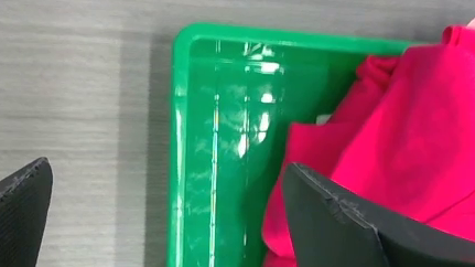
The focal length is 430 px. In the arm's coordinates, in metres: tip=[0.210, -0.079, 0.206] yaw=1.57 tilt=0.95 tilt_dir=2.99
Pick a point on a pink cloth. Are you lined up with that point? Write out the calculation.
Pink cloth: pixel (428, 137)
Where the gripper would land, going straight down: (121, 154)
Offset right in the image ≈ 0.176 m
Offset up in the image ≈ 0.013 m
Image right, in the arm's axes = (cos(yaw), sin(yaw)) = (cos(1.57), sin(1.57)) = (0.001, 1.000)
Image up, in the arm's axes = (-sin(yaw), cos(yaw)) = (-1.000, 0.001)
Move = offset right × image right + offset up × image up = 0.176 × (0.001, 1.000) + 0.013 × (-1.000, 0.001) = (-0.013, 0.176) m
Target = tip + move = (0.210, -0.079) + (-0.013, 0.176) = (0.197, 0.097) m
Length of the move = √((-0.013)² + 0.176²) = 0.176 m
Lined up (within 0.02 m)? 0.176 ≥ 0.02, so no
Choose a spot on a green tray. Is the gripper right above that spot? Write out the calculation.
Green tray: pixel (244, 82)
Where the gripper would land, going straight down: (121, 154)
Offset right in the image ≈ 0.100 m
Offset up in the image ≈ 0.059 m
Image right, in the arm's axes = (cos(yaw), sin(yaw)) = (cos(1.57), sin(1.57)) = (0.001, 1.000)
Image up, in the arm's axes = (-sin(yaw), cos(yaw)) = (-1.000, 0.001)
Move = offset right × image right + offset up × image up = 0.100 × (0.001, 1.000) + 0.059 × (-1.000, 0.001) = (-0.059, 0.100) m
Target = tip + move = (0.210, -0.079) + (-0.059, 0.100) = (0.151, 0.021) m
Length of the move = √((-0.059)² + 0.100²) = 0.116 m
Lined up (within 0.02 m)? 0.116 ≥ 0.02, so no
